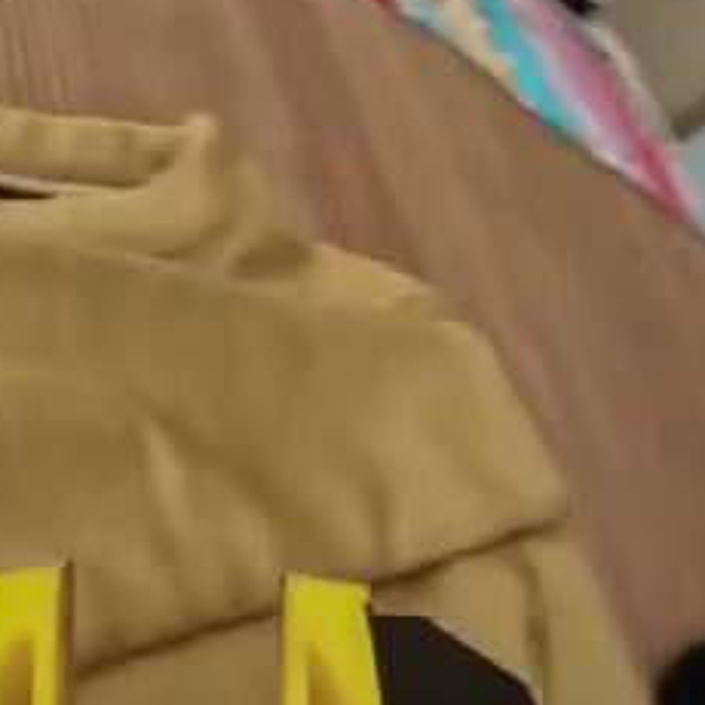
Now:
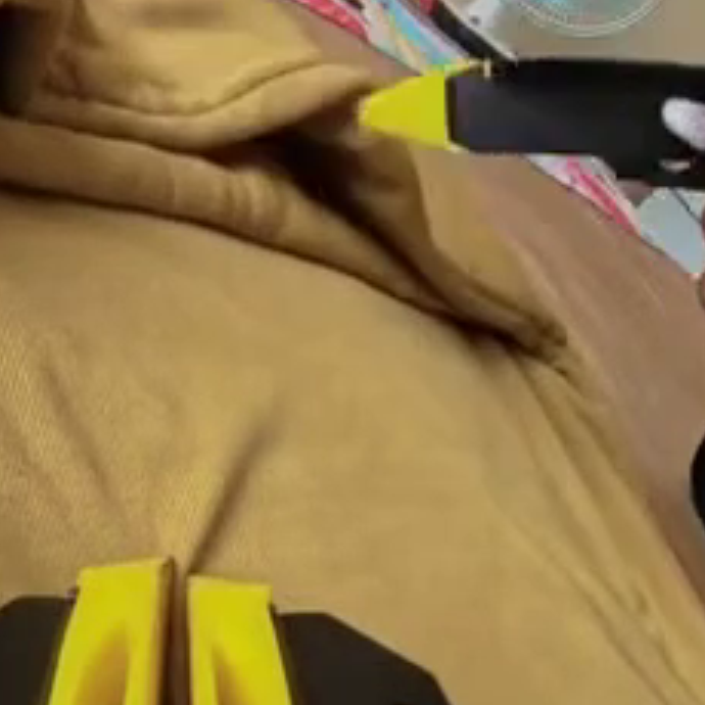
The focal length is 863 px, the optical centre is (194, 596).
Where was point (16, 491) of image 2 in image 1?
out of view
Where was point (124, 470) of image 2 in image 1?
out of view
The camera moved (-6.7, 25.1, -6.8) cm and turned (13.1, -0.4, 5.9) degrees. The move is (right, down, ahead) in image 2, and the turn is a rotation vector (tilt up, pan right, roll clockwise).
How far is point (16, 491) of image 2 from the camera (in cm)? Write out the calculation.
In image 1: out of view, so can't triangulate
Depth by eye ~ 19.1 cm
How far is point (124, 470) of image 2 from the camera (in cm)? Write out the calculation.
In image 1: out of view, so can't triangulate
Depth by eye ~ 21.6 cm
